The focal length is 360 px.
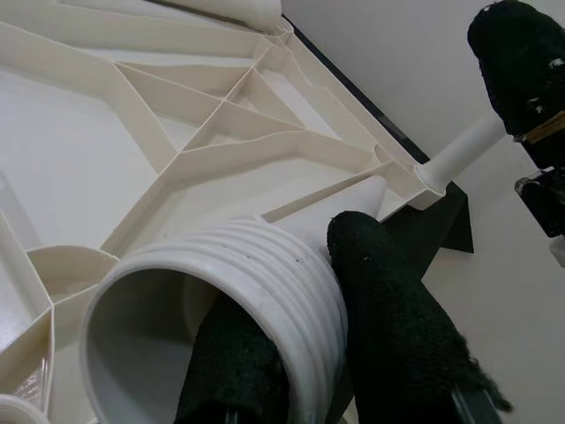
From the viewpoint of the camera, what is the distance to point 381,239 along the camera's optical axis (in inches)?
3.03

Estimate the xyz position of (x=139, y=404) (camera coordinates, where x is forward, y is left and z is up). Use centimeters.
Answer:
(7.0, 2.9, -3.8)

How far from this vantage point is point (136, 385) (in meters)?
0.07

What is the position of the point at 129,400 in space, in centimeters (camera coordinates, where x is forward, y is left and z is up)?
(6.9, 3.1, -3.7)

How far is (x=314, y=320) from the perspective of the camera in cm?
6.2

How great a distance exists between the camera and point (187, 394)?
5.4 centimetres

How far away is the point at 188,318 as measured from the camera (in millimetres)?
88

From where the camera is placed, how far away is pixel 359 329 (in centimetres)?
6.5

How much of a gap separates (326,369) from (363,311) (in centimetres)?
1.3

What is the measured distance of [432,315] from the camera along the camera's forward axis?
0.196ft

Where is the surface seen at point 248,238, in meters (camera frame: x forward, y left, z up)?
(0.067, 0.007, -0.005)

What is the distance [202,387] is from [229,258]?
0.02 m

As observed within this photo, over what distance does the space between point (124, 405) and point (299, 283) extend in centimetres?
4.2

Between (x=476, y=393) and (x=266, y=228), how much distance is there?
44 mm

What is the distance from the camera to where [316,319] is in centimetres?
6.2

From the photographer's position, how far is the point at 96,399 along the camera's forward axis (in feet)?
0.22

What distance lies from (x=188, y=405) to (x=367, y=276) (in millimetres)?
38
